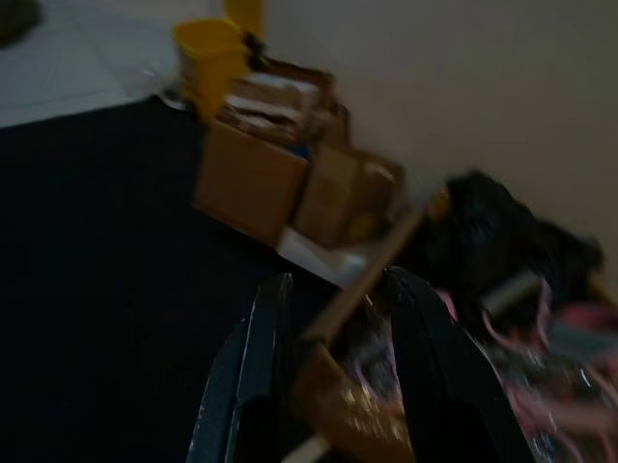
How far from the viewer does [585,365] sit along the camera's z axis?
51.0 cm

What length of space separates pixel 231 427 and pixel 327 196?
785 millimetres

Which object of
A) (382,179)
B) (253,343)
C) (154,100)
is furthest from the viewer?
(154,100)

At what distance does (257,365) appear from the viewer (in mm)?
72

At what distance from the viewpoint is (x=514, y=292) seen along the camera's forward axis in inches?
23.33

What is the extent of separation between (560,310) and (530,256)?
93 mm

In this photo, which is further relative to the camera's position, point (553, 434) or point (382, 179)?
point (382, 179)

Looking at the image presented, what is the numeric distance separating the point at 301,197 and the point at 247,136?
0.594ft

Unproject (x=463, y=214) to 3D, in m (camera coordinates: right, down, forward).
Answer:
(0.252, -0.021, 0.646)

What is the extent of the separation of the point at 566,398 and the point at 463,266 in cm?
21.3

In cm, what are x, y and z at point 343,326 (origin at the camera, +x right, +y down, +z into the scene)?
(4.9, 14.3, 56.9)

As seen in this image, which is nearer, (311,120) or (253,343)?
(253,343)

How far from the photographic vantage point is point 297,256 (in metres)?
0.927

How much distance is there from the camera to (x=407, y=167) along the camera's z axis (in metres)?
0.925

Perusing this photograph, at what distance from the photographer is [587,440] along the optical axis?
48.8 centimetres

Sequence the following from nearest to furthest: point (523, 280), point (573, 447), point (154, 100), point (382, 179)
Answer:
1. point (573, 447)
2. point (523, 280)
3. point (382, 179)
4. point (154, 100)

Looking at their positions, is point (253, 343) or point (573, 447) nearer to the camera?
point (253, 343)

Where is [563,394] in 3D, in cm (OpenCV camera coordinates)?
(33.2, 22.0, 51.5)

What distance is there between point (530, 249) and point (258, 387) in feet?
2.230

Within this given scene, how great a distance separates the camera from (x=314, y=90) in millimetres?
917

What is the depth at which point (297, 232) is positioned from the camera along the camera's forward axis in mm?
922

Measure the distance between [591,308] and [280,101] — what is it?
0.679m

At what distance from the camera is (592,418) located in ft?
1.630
